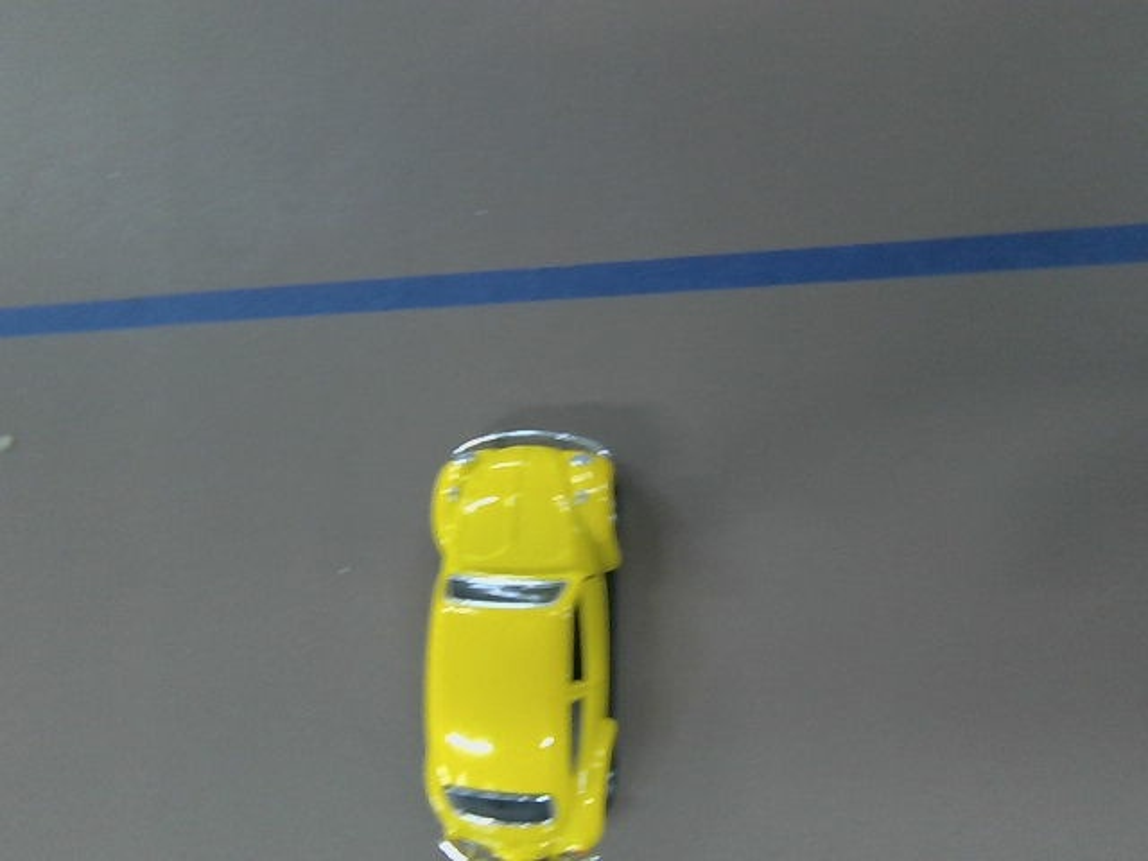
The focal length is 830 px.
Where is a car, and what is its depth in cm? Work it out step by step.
Position in the image: (521, 727)
Edge pixels: (428, 644), (609, 647)
Size in the image = √((609 − 428)² + (647 − 644)²) = 181 px
Physical size ≈ 4.5 cm
Distance from the camera = focal length × physical size ÷ size in the image = 830 × 4.5 ÷ 181 = 20.6 cm
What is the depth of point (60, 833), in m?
0.249
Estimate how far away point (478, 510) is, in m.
0.212
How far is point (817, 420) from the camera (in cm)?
22.5
